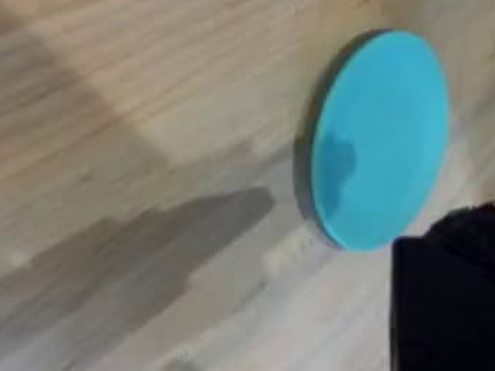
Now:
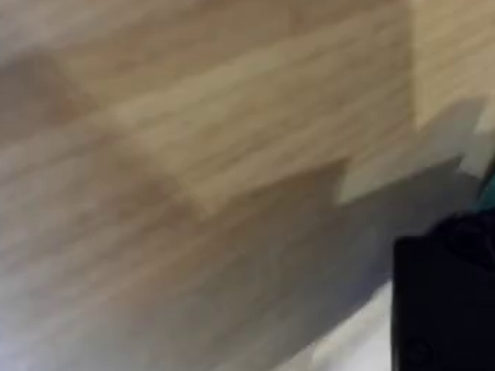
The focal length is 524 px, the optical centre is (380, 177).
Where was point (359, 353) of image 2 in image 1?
[285, 311]
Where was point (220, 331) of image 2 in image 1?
[95, 240]
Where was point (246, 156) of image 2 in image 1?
[49, 94]
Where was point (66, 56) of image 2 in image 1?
out of view
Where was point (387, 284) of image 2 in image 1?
[272, 234]
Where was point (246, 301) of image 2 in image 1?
[108, 216]
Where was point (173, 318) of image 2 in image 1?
[44, 217]
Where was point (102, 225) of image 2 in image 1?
out of view
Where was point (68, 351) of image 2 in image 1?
out of view
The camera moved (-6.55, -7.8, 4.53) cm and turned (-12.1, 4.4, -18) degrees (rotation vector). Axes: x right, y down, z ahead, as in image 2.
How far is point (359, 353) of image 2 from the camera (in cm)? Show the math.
Same point in image 1: (285, 311)
Lens distortion: small
Without the rotation = (285, 311) rotated by (12.1, -4.4, 18) degrees = (226, 159)
Parallax in y = 159 - 353 = -194 px
Pixels from centre = 159 - 177 = -18 px
Depth = (focal length * move down - pixels from centre * move ahead) / parallax = (524 * (-7.8) - (-18) * 4.53) / (-194) = (-4087.2 - (-81.54)) / (-194) = -4005.66 / (-194) = 20.6 cm
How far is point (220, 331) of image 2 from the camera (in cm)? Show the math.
Same point in image 1: (95, 240)
Lens distortion: small
Without the rotation = (95, 240) rotated by (12.1, -4.4, 18) degrees = (48, 27)
Parallax in y = 27 - 331 = -304 px
Pixels from centre = 27 - 177 = -150 px
Depth = (focal length * move down - pixels from centre * move ahead) / parallax = (524 * (-7.8) - (-150) * 4.53) / (-304) = (-4087.2 - (-679.5)) / (-304) = -3407.7 / (-304) = 11.2 cm
